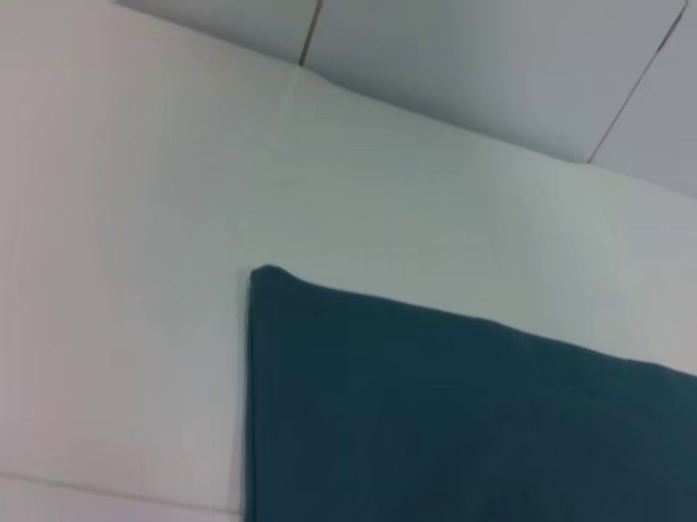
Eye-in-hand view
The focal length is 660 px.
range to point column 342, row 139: 25 inches
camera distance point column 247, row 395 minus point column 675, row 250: -14 inches
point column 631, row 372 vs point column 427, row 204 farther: point column 427, row 204
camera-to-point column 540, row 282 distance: 22 inches
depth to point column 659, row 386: 19 inches
